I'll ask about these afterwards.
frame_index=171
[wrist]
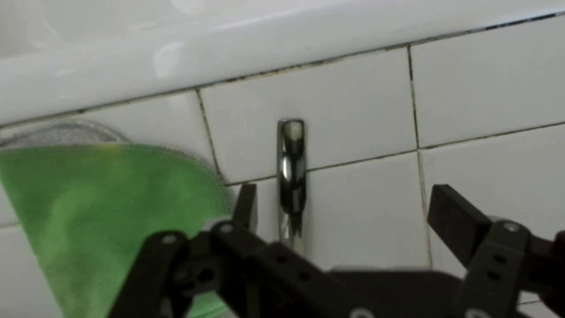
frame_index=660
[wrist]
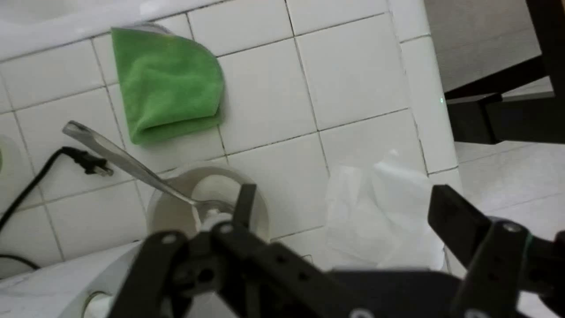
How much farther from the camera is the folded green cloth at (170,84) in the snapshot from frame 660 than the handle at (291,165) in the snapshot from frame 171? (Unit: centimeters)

17.5 cm.

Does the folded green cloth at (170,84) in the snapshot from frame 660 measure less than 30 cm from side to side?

Yep.

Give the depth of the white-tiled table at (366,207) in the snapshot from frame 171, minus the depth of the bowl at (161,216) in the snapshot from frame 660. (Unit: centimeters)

-15.2 cm.

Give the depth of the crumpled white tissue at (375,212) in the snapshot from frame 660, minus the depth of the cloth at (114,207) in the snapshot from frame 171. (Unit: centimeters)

17.6 cm.

